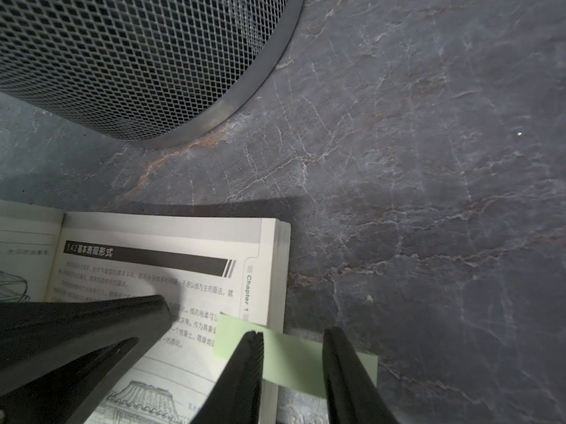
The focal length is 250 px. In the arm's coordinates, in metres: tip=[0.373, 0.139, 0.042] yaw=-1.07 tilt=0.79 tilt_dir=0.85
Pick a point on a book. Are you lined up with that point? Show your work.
Book: at (22, 251)
Spot straight below the gripper: (298, 348)
Offset right in the image ≈ -0.196 m
Offset up in the image ≈ 0.041 m
Image right, in the arm's axes = (cos(yaw), sin(yaw)) = (cos(-1.07), sin(-1.07)) = (0.480, -0.877)
Image up, in the arm's axes = (-sin(yaw), cos(yaw)) = (0.877, 0.480)
Move = offset right × image right + offset up × image up = -0.196 × (0.480, -0.877) + 0.041 × (0.877, 0.480) = (-0.058, 0.192) m
Goal = tip + move = (0.373, 0.139) + (-0.058, 0.192) = (0.315, 0.331) m
Length of the move = √((-0.058)² + 0.192²) = 0.201 m
Lined up (within 0.02 m)? 0.201 ≥ 0.02, so no
